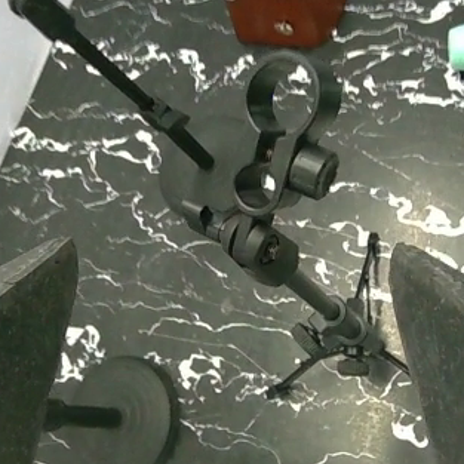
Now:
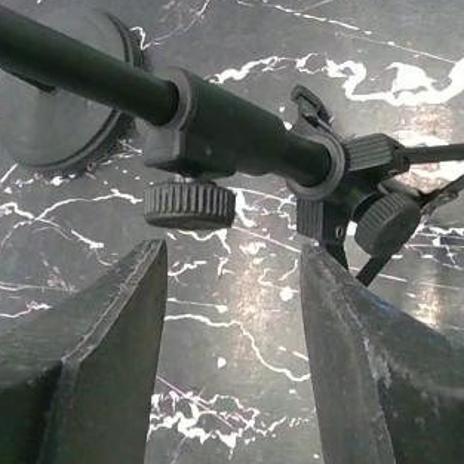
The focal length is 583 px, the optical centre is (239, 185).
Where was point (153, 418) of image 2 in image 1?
[248, 387]
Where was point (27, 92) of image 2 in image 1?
[189, 163]
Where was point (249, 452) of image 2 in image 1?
[308, 415]
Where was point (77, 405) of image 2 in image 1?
on the gripper
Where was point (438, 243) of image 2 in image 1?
hidden
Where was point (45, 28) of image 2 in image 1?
moved
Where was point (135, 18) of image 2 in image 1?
hidden
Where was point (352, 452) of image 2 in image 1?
on the gripper
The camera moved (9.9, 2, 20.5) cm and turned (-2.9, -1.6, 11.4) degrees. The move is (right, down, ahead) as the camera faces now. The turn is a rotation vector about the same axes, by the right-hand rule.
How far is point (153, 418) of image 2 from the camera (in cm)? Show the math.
Same point in image 1: (248, 387)
Lens distortion: small
Corrected for the turn = (248, 387) rotated by (2.9, 1.6, -11.4) degrees = (300, 348)
Disparity in x = 300 - 153 = 147 px
Pixels from centre = 300 - 239 = 61 px
Depth = (focal length * move right - pixels from centre * move ahead) / disparity = (583 * 9.9 - 61 * 20.5) / 147 = (5771.7 - 1250.5) / 147 = 4521.2 / 147 = 30.8 cm
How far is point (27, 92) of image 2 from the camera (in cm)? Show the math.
Same point in image 1: (189, 163)
Lens distortion: small
Corrected for the turn = (189, 163) rotated by (2.9, 1.6, -11.4) degrees = (199, 142)
Disparity in x = 199 - 27 = 172 px
Pixels from centre = 199 - 239 = -40 px
Depth = (focal length * move right - pixels from centre * move ahead) / disparity = (583 * 9.9 - (-40) * 20.5) / 172 = (5771.7 - (-820)) / 172 = 6591.7 / 172 = 38.3 cm
